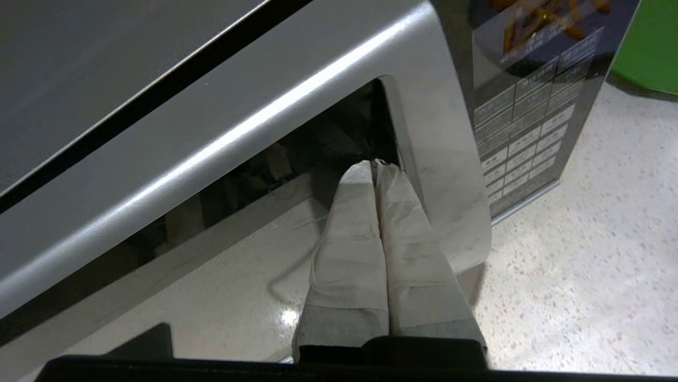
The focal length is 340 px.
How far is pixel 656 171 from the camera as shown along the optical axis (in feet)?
0.919

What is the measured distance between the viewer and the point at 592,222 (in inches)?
11.19

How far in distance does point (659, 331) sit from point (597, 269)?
0.172 feet

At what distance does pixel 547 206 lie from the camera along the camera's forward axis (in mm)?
302

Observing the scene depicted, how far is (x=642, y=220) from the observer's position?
27.1 cm

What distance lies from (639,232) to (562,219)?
0.053 metres

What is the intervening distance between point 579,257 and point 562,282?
0.084 feet

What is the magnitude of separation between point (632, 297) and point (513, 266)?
84 millimetres

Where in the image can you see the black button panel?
[524,121]

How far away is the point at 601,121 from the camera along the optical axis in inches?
12.24

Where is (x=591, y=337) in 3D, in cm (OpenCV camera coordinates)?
(19.1, 11.1, 25.6)

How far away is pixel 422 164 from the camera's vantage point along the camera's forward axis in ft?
0.412

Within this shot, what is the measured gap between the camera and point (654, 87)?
0.288m

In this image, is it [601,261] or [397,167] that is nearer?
[397,167]

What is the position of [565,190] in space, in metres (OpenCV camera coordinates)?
(0.202, -0.002, 0.301)

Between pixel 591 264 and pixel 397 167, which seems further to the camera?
pixel 591 264

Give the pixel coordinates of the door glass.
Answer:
[297, 154]

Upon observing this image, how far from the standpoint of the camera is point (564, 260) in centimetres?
28.1
